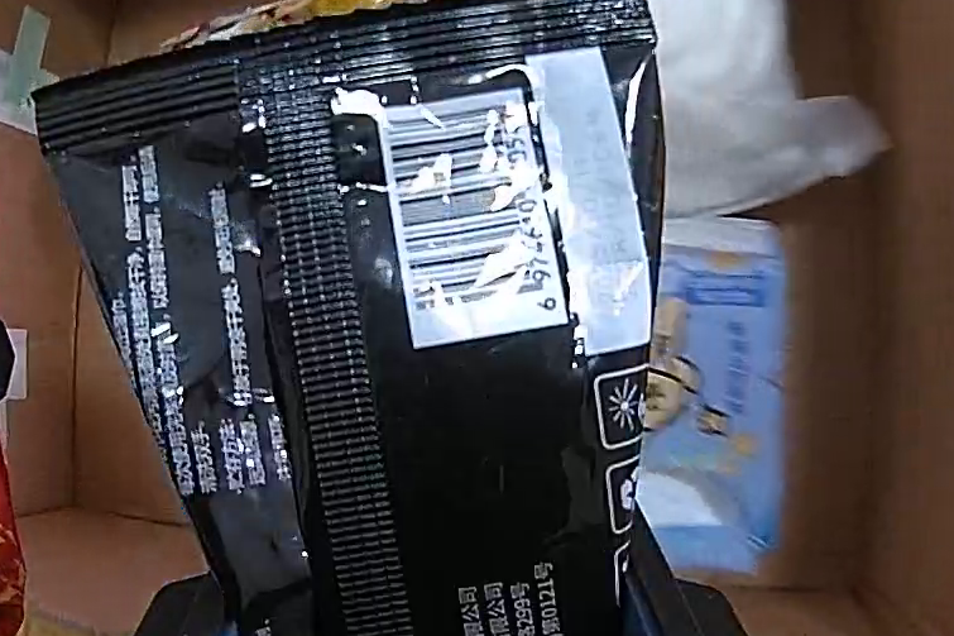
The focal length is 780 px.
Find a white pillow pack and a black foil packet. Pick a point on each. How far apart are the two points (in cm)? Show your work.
White pillow pack: pixel (682, 27), depth ~ 21.0 cm
Black foil packet: pixel (406, 369), depth ~ 9.0 cm
Offset in the image plane ~ 11.8 cm
Depth offset = 21.0 - 9.0 = 12.0 cm
Total distance = sqrt(offset in the image plane**2 + depth offset**2) = sqrt(11.8**2 + 12.0**2) = 16.8 cm
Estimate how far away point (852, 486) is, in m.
0.220
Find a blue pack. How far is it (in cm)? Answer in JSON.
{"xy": [720, 379], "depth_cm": 22.1}
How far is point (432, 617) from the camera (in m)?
0.095
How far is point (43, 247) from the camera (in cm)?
31.4
